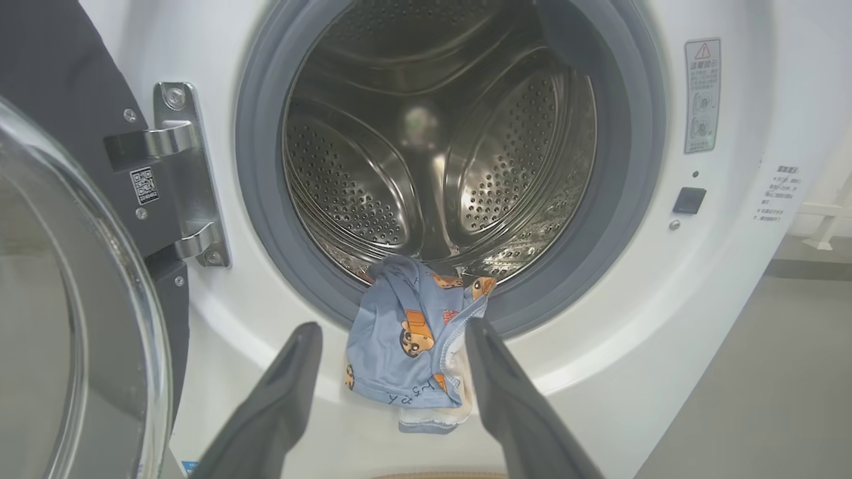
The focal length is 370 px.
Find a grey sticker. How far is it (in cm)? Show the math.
Position in the image: (702, 94)
Endpoints: (702, 152), (703, 39)
Apparent size = √((703 - 702)² + (152 - 39)²) = 113 px
Physical size ≈ 7.9 cm
Depth = focal length · physical size / apparent size = 370 · 7.9 / 113 = 25.9 cm
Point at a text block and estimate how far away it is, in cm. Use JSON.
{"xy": [782, 193], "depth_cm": 27.8}
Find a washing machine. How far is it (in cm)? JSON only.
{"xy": [676, 340], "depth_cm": 35.0}
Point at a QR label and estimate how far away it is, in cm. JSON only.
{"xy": [145, 185], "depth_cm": 22.4}
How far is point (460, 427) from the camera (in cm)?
40.4
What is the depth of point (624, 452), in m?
0.438
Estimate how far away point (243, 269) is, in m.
0.314
